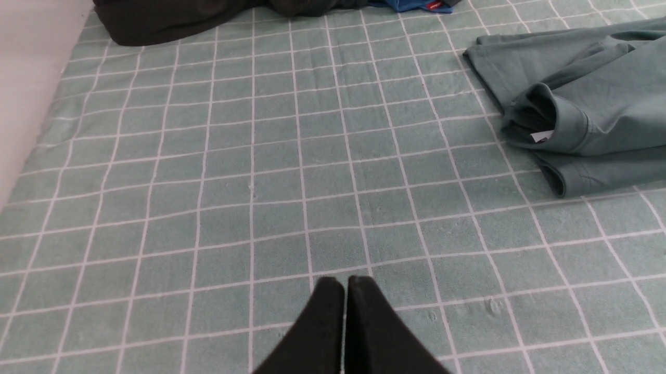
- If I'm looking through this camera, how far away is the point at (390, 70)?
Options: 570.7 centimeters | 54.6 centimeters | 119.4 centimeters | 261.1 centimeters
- 54.6 centimeters
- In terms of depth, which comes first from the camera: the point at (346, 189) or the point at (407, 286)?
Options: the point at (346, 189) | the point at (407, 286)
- the point at (407, 286)
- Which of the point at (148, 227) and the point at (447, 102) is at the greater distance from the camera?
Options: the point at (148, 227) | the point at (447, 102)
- the point at (447, 102)
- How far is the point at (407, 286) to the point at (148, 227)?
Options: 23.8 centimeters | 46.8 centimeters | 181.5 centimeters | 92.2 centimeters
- 23.8 centimeters
